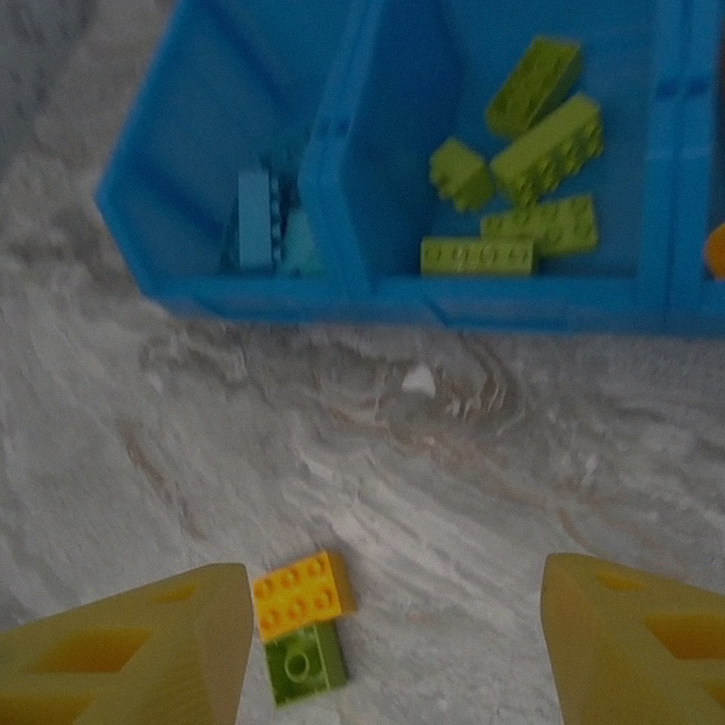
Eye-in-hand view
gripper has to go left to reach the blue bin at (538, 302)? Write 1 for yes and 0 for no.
0
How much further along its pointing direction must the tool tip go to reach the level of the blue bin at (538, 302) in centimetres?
19.1 cm
